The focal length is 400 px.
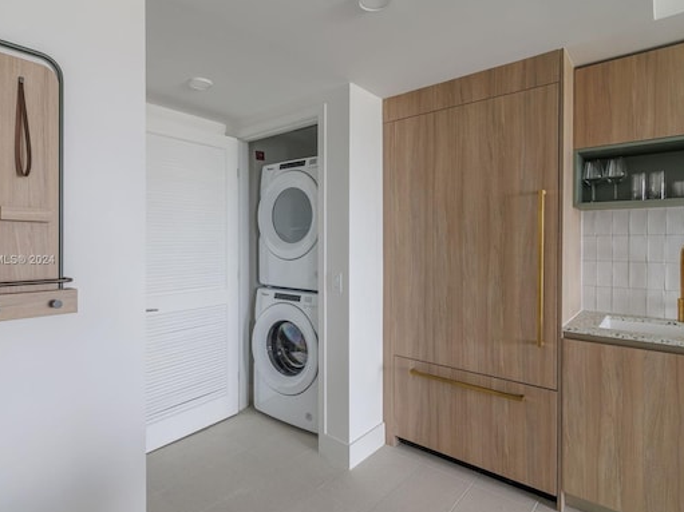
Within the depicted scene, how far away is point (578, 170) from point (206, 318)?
2373 mm

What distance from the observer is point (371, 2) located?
1.45m

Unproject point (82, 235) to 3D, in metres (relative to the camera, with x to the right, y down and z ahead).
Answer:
(-0.80, -0.06, 1.15)

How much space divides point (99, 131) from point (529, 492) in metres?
2.50

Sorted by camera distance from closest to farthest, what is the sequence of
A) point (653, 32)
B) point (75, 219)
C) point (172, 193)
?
point (75, 219), point (653, 32), point (172, 193)

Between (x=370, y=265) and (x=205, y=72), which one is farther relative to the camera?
(x=370, y=265)

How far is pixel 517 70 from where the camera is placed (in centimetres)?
204

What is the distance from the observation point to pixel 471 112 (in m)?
2.18

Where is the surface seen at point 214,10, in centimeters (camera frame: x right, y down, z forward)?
(-48, -93, 147)

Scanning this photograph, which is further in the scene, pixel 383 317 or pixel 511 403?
pixel 383 317

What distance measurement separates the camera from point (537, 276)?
6.52 feet

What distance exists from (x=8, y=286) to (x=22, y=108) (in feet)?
1.56

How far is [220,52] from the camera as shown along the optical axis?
1.82 metres

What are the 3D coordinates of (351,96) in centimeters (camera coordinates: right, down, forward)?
(4, -89, 224)

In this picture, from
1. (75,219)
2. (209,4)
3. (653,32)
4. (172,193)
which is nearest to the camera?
(75,219)

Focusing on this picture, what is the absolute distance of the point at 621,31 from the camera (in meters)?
1.78

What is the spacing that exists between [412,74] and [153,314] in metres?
2.03

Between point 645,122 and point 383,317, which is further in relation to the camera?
point 383,317

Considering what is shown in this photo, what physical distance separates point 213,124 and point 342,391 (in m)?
2.04

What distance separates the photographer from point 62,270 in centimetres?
109

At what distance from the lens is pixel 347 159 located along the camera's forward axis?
2.25 m

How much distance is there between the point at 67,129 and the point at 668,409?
2.47 m

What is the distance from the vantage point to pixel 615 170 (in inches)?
84.3
